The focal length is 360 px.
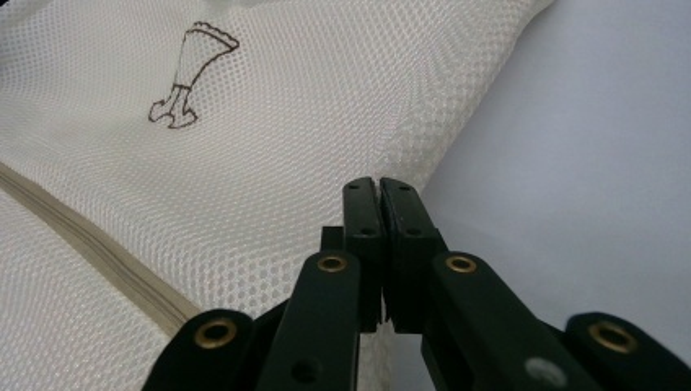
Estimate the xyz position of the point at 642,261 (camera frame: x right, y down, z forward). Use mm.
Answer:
(100, 22, 118)

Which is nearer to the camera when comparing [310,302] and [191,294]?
[310,302]

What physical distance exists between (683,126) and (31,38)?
1.400 feet

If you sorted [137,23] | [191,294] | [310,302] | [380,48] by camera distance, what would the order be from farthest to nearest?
[137,23] → [380,48] → [191,294] → [310,302]

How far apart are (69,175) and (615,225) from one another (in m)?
0.267

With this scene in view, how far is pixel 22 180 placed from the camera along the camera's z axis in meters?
0.210

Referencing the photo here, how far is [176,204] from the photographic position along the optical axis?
0.556 feet

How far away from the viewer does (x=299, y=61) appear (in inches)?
7.67

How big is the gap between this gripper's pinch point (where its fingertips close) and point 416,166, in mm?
26

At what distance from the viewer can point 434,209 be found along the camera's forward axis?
0.148 m

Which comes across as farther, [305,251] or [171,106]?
[171,106]

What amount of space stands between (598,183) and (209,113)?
194mm

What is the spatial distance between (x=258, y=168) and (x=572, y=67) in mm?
160

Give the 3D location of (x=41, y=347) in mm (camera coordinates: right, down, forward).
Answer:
(-124, 62, 144)

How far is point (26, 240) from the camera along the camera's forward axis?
182mm

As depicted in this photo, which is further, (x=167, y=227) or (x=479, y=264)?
(x=167, y=227)

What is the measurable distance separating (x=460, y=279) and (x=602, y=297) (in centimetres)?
8.3

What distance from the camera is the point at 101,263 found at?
15.9 centimetres

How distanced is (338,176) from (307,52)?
3.14 inches

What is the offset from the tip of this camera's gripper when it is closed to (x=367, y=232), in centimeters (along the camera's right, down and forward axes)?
(-0.4, 0.2, -3.0)

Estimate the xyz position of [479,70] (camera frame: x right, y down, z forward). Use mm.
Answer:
(50, -46, 131)

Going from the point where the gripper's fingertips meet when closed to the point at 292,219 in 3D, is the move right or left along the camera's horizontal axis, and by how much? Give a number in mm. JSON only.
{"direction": "left", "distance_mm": 31}

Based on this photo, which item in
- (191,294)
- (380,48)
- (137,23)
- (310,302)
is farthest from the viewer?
(137,23)

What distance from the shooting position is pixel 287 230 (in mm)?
143

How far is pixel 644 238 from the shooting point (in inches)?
4.80

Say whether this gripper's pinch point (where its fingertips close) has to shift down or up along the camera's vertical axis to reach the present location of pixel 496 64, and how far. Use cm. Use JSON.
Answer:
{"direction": "up", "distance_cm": 5.7}

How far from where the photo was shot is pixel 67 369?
0.131 m
